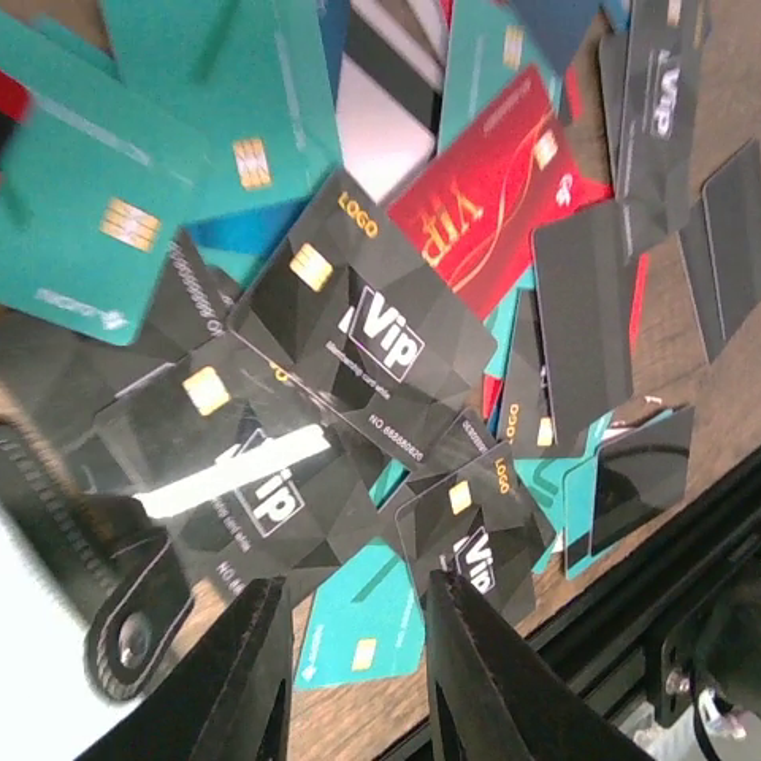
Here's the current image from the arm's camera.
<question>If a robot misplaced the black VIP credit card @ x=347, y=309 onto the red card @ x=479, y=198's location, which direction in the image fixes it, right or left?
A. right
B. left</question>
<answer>B</answer>
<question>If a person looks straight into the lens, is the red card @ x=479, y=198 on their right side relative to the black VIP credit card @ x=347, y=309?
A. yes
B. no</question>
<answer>B</answer>
